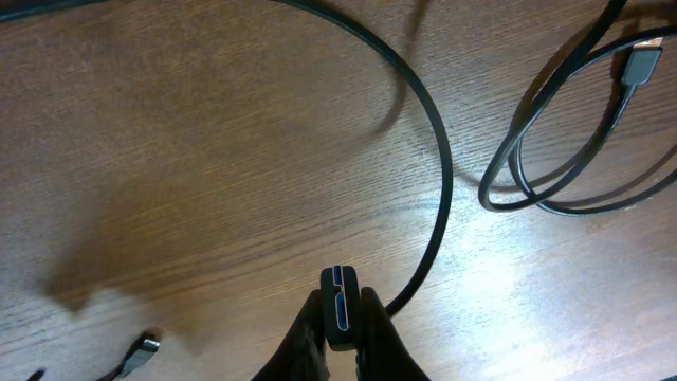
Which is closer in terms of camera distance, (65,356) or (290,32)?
(290,32)

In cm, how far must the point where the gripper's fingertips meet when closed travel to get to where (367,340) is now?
3.0

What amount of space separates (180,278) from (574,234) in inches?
11.94

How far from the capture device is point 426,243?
254mm

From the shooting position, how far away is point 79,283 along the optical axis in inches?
8.83

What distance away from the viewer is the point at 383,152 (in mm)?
212

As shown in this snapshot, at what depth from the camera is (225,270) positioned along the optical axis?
0.778ft

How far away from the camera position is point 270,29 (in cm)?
17.0

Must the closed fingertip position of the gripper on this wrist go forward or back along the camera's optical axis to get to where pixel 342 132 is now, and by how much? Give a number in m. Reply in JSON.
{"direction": "forward", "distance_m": 0.107}

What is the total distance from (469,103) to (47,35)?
219 mm

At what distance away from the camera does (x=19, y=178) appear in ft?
0.610

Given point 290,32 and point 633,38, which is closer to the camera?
point 290,32

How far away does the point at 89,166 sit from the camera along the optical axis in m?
0.188

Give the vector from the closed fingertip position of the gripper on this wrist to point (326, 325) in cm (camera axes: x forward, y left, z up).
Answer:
(-2.1, 0.2, 0.5)

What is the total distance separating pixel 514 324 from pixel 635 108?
0.207m

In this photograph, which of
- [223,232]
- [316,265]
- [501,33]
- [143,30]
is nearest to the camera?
[143,30]

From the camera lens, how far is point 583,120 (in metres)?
0.223

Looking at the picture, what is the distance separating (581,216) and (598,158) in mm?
48

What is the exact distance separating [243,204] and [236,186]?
13 millimetres

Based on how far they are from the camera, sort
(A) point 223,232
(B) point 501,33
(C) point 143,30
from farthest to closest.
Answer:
(A) point 223,232, (B) point 501,33, (C) point 143,30

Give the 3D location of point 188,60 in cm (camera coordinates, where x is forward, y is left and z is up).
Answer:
(17.1, 7.3, 6.4)

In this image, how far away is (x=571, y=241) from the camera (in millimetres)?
278

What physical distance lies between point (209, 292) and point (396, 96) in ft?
0.604

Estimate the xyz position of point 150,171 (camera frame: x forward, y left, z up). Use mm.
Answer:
(195, 106, 10)

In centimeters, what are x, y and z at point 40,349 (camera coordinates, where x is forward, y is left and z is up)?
(24.6, 21.3, -11.6)

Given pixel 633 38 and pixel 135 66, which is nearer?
pixel 135 66

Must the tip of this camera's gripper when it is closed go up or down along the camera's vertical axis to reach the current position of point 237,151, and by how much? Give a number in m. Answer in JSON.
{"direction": "up", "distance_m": 0.056}
